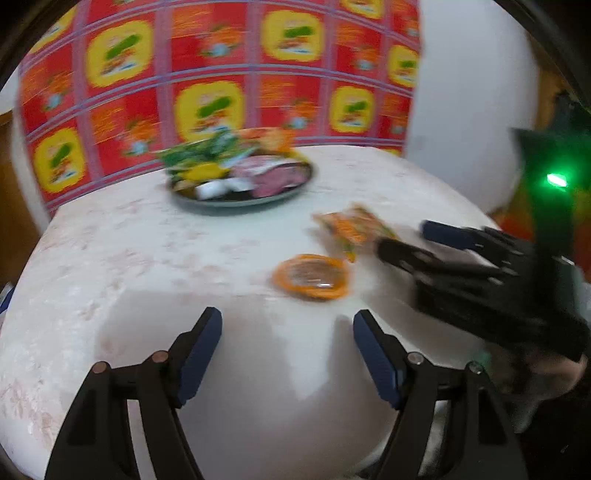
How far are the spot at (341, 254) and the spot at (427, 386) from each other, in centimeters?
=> 12.6 cm
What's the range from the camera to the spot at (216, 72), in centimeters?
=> 26.5 cm
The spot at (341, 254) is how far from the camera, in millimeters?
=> 173 mm
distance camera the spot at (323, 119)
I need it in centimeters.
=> 39.8 cm
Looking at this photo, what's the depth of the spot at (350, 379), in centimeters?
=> 10.1 cm
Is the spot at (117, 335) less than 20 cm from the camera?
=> Yes
